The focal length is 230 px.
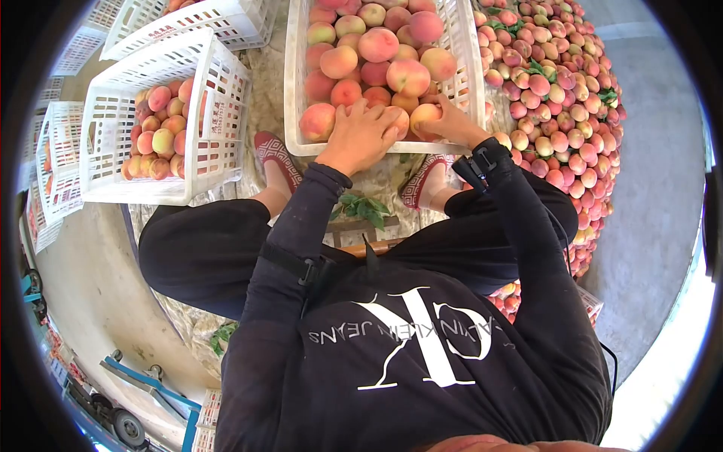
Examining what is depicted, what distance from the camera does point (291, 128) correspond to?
0.324 m

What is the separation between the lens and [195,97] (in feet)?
0.880

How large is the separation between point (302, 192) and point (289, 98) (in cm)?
16.5

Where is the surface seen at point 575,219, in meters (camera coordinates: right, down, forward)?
(0.403, -0.009, 0.313)

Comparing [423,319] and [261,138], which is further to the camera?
[261,138]

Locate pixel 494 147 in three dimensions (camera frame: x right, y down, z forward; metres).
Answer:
(0.190, -0.115, 0.296)

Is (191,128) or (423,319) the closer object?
(423,319)

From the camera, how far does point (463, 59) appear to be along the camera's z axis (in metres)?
0.352

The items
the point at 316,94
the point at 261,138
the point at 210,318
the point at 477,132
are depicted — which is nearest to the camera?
the point at 477,132

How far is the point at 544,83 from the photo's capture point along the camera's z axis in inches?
18.47

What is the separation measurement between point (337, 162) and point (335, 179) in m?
0.024

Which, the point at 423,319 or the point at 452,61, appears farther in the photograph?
the point at 452,61

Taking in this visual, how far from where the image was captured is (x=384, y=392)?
158 millimetres

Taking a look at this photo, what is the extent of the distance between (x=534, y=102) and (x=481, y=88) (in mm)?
430

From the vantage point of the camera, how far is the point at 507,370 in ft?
0.469

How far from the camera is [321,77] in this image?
389mm

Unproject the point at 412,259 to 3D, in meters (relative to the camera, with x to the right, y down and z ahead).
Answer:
(0.085, 0.069, 0.439)

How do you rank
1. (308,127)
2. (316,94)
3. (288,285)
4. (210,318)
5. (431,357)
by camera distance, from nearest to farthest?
(431,357) → (288,285) → (308,127) → (316,94) → (210,318)

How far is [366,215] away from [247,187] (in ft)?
1.202

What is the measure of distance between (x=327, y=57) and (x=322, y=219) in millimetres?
307

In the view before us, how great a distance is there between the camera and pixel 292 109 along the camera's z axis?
31.6 centimetres

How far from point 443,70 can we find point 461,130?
0.159 meters

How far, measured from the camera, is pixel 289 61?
287 millimetres
